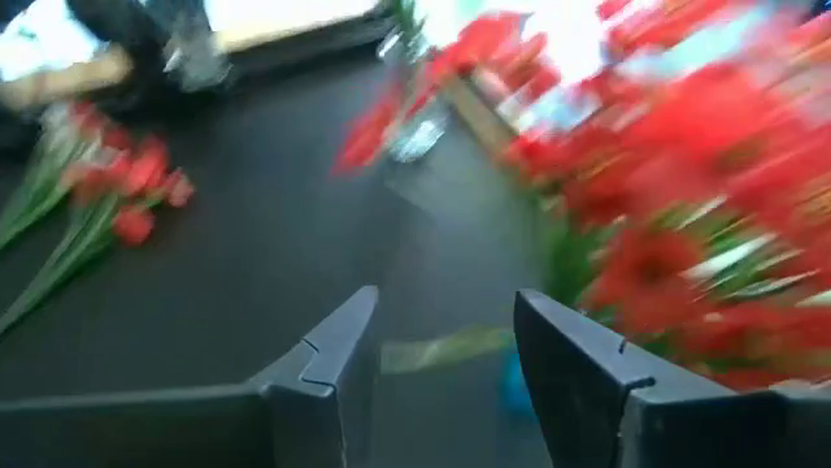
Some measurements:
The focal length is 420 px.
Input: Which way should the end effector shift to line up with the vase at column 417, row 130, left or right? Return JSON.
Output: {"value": "left"}
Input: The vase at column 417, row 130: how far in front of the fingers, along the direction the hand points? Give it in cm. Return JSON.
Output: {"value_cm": 38.0}
